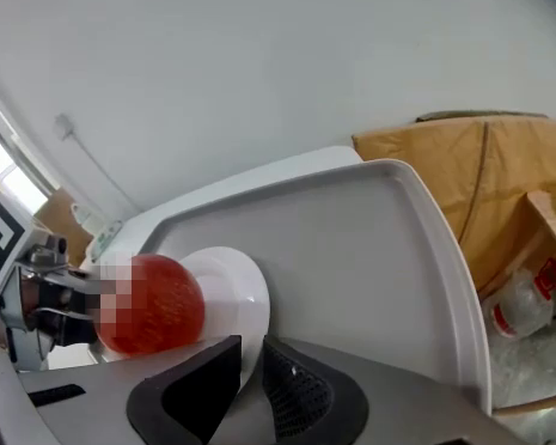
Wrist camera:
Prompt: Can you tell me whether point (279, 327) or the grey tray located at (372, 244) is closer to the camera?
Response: Point (279, 327).

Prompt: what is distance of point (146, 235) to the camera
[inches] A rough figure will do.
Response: 16 inches.

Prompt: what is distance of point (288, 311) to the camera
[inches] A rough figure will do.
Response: 5 inches.

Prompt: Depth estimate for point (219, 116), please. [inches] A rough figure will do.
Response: 18 inches.

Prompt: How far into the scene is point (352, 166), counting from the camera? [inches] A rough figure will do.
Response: 8 inches.

